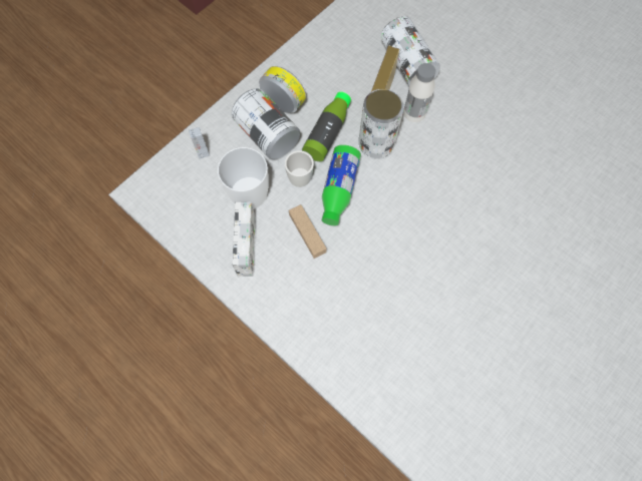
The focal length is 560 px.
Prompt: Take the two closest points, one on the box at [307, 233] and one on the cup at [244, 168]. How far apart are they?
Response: 0.046 m.

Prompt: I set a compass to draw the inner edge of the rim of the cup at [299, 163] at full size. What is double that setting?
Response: 0.043 m.

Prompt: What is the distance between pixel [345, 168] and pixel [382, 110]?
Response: 0.114 m.

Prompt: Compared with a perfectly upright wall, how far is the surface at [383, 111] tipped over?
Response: 90 deg.

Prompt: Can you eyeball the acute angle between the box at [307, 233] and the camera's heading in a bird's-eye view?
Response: 29 deg.

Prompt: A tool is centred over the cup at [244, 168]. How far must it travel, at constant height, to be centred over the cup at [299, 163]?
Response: 0.095 m.

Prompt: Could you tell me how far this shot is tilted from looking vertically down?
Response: 21 deg.

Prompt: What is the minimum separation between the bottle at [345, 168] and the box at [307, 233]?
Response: 0.016 m.

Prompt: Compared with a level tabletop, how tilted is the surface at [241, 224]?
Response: 0 deg.

